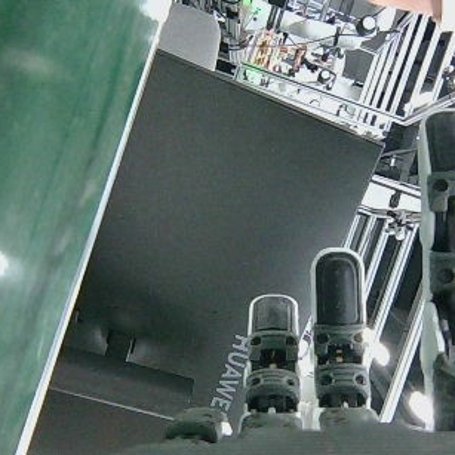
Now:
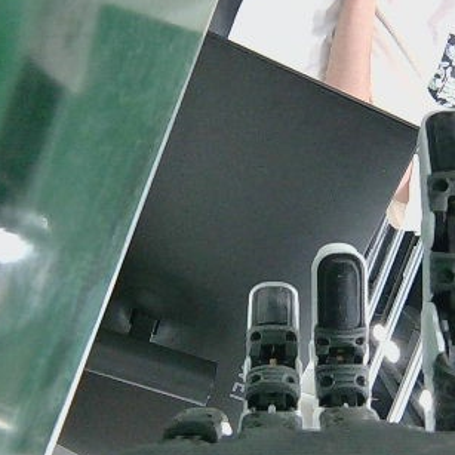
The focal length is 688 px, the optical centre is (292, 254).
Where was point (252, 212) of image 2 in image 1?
[221, 229]
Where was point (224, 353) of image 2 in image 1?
[200, 370]
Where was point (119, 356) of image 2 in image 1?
[95, 376]
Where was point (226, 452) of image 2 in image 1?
on the gripper
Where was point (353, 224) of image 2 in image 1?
[320, 238]
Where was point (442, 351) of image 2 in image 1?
moved
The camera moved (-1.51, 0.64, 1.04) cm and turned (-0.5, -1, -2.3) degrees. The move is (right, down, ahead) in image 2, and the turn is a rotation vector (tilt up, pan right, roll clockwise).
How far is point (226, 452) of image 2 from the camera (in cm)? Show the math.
Match in image 1: it moves with the camera, so can't triangulate
Estimated depth ≈ 9.0 cm
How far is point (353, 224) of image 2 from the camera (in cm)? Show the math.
Match in image 1: (320, 238)
Lens distortion: small
Corrected for the turn = (320, 238) rotated by (0.5, 1, 2.3) degrees = (333, 233)
Shift in x = 333 - 353 = -20 px
Pixels from centre = 333 - 292 = 41 px
Depth = (focal length * move right - pixels from centre * move ahead) / shift = (688 * (-1.51) - 41 * 1.04) / (-20) = (-1038.88 - 42.64) / (-20) = -1081.52 / (-20) = 54.1 cm
